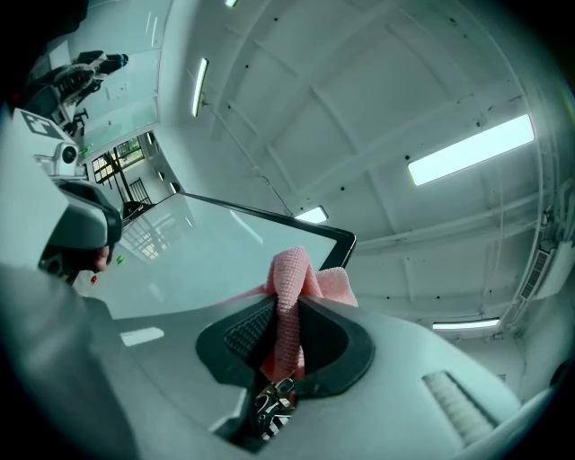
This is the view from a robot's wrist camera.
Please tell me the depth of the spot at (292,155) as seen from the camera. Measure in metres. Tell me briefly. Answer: The range from the camera to the spot at (292,155) is 2.444 metres.
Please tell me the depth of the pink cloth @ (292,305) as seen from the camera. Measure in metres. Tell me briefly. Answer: The range from the camera to the pink cloth @ (292,305) is 0.092 metres.
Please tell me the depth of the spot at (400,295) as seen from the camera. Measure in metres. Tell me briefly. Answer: The range from the camera to the spot at (400,295) is 2.111 metres.
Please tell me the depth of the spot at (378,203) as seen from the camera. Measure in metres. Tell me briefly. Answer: The range from the camera to the spot at (378,203) is 1.855 metres.
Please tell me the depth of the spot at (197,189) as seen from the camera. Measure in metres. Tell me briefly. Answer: The range from the camera to the spot at (197,189) is 3.093 metres.
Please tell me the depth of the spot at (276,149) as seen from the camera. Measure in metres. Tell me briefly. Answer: The range from the camera to the spot at (276,149) is 2.588 metres.
